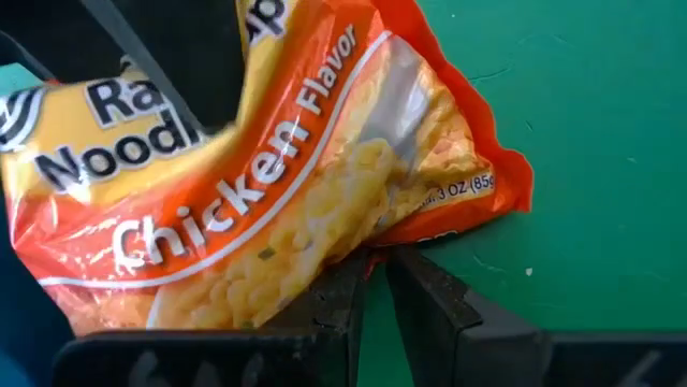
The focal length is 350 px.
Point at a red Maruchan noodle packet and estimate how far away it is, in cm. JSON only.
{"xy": [179, 226], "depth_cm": 7.1}
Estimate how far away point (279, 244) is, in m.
0.08
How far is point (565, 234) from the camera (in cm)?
9.8
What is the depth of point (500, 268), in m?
0.10
